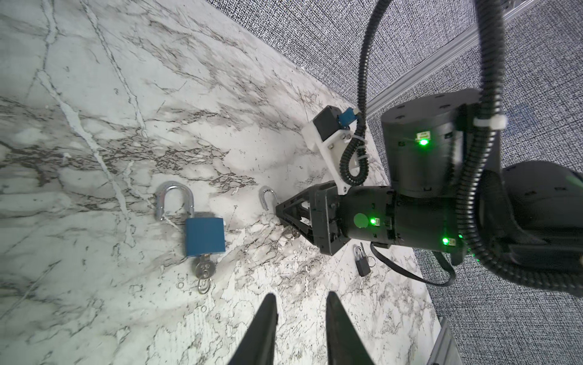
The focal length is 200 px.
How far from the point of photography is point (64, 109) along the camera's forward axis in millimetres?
174

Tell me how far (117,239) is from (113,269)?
0.070 ft

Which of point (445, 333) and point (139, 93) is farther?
point (445, 333)

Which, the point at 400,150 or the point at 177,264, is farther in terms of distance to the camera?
the point at 177,264

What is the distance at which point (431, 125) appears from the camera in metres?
0.13

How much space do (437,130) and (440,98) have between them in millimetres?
34

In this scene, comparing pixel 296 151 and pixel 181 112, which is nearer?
pixel 181 112

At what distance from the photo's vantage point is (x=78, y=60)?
193 mm

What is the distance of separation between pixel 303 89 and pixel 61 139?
0.43 meters

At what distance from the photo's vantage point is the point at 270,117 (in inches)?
14.54

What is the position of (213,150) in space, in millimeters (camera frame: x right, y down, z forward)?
(-112, -45, 263)

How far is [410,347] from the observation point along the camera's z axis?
1.410 feet

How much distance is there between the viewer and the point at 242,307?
0.718 ft

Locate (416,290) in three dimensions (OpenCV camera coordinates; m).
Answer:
(0.313, 0.261, 0.552)

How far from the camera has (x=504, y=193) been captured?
5.53 inches

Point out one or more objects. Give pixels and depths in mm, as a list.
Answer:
- key (203, 268): 200 mm

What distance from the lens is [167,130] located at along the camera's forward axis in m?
0.23

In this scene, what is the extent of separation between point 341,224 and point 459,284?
2.087ft
